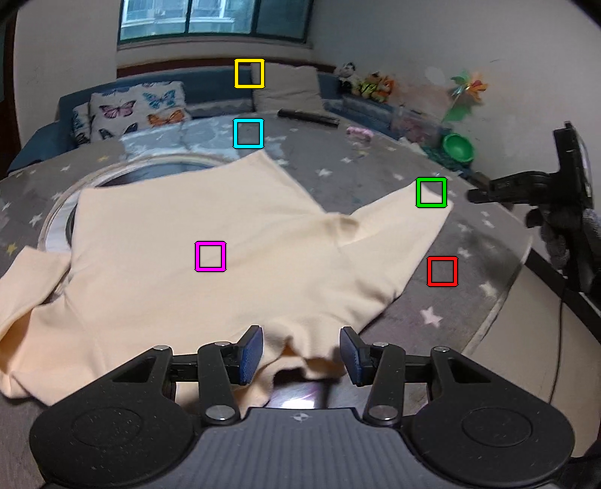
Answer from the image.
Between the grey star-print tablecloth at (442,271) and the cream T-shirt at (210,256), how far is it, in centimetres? 24.3 cm
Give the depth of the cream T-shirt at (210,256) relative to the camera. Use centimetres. 24.5 cm
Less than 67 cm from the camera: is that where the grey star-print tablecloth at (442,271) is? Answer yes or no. Yes
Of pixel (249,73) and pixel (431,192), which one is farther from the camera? Pixel (249,73)
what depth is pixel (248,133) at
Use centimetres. 52.8 cm
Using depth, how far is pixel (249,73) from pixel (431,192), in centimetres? 188.7 cm
